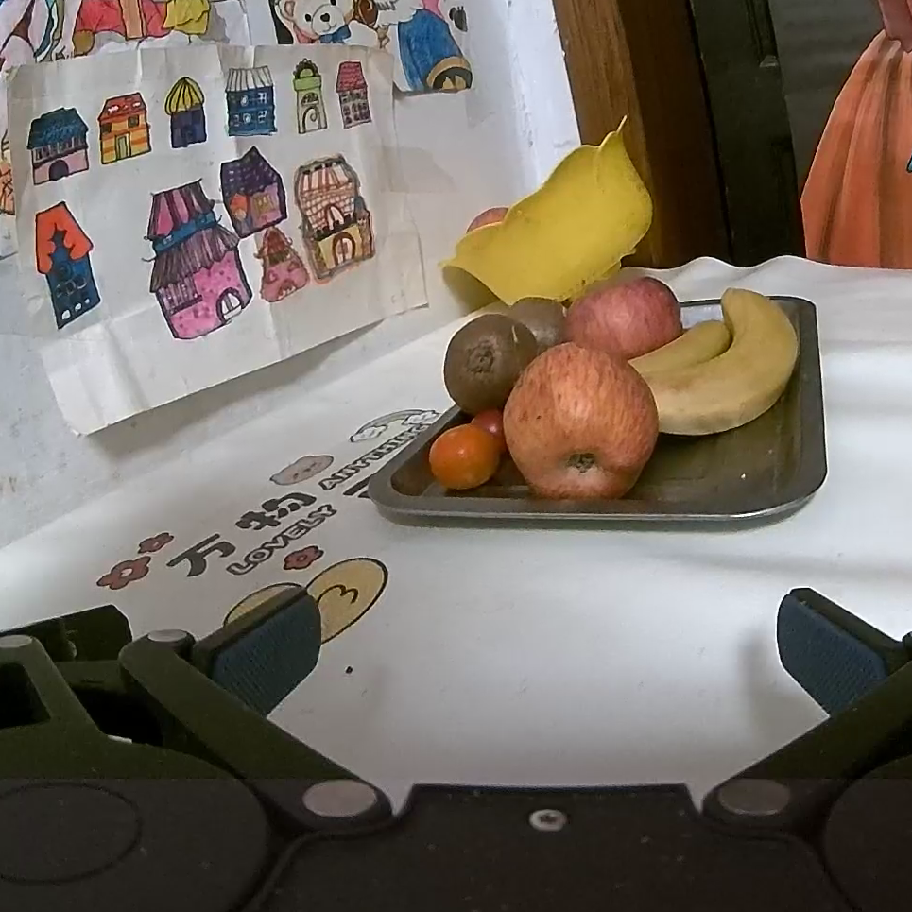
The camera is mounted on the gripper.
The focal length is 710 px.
Side to side, the width of the large apple at [579, 415] is about 6.1 cm.
The depth at the kiwi at [490, 351] is 36.6 cm.
Measured in 3D, the distance from the metal tray at [748, 474] to the kiwi at [490, 351] is 14.7 cm.
